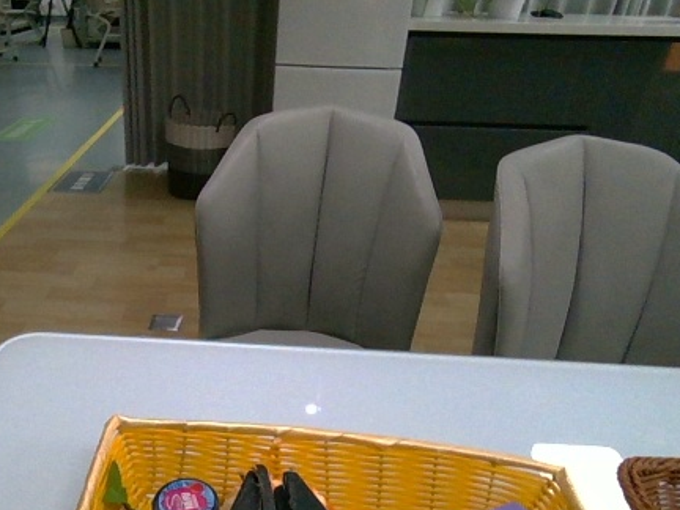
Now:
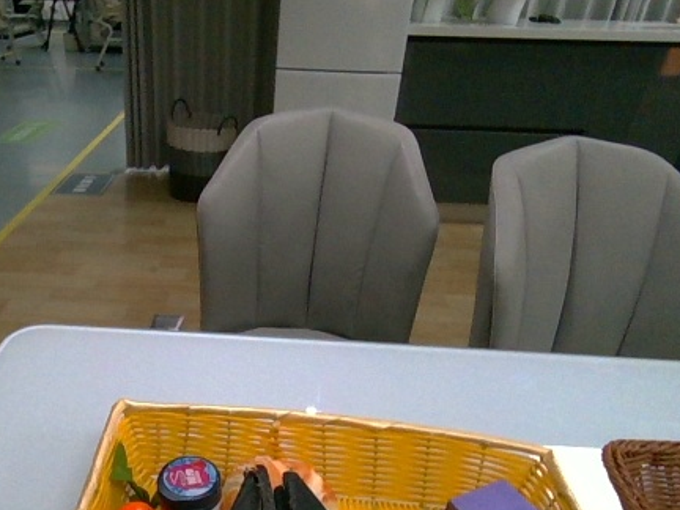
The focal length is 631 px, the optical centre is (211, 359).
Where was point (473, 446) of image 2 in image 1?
[482, 463]
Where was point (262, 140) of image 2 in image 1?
[261, 139]
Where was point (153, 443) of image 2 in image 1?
[149, 461]
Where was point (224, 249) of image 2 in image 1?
[223, 251]
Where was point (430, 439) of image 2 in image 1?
[437, 457]
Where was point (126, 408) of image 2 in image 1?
[121, 424]
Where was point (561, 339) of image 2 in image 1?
[566, 343]
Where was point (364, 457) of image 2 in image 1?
[368, 475]
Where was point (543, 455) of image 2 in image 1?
[556, 473]
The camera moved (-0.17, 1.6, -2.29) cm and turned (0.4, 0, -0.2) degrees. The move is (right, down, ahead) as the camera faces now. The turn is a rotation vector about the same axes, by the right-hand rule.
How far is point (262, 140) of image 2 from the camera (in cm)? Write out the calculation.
Same point in image 1: (261, 139)
Lens distortion: small
Corrected for the turn = (261, 139) rotated by (-0.4, 0, 0.2) degrees = (262, 144)
Shift in y = 144 - 140 = 4 px, too small to triangulate
Depth ~ 106.9 cm
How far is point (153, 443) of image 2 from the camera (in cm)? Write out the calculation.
Same point in image 1: (149, 461)
Lens distortion: small
Corrected for the turn = (149, 461) rotated by (-0.4, 0, 0.2) degrees = (149, 465)
Shift in y = 465 - 443 = 22 px
Pixels from centre = 465 - 359 = 106 px
Depth = (focal length * move down - pixels from centre * move ahead) / shift = (631 * 1.6 - 106 * (-2.29)) / 22 = (1009.6 - (-242.74)) / 22 = 1252.34 / 22 = 56.9 cm
